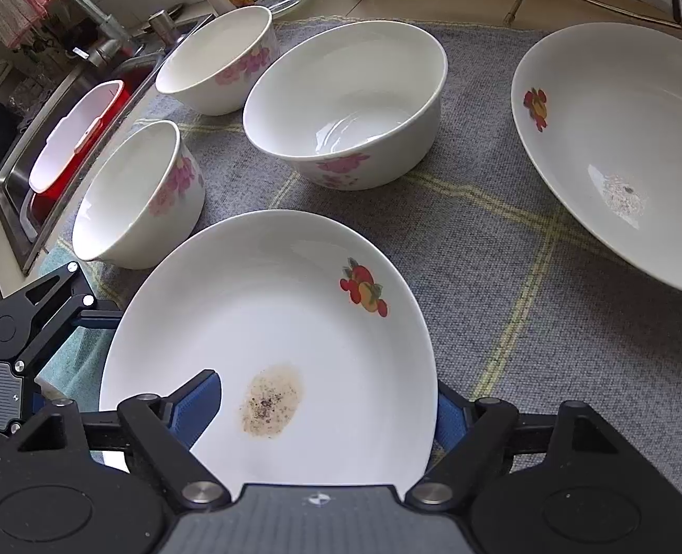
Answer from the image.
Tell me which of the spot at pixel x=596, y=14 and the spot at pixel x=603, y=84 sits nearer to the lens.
The spot at pixel x=603, y=84 sits closer.
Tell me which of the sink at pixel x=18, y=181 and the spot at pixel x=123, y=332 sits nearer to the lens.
The spot at pixel x=123, y=332 sits closer.
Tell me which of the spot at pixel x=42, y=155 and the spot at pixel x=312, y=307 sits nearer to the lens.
The spot at pixel x=312, y=307 sits closer.
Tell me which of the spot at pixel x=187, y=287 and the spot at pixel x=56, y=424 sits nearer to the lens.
The spot at pixel x=56, y=424 sits closer.
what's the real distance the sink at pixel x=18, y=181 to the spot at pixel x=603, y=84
It's about 42.0 inches.
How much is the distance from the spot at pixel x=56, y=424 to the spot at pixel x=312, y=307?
About 5.1 inches.
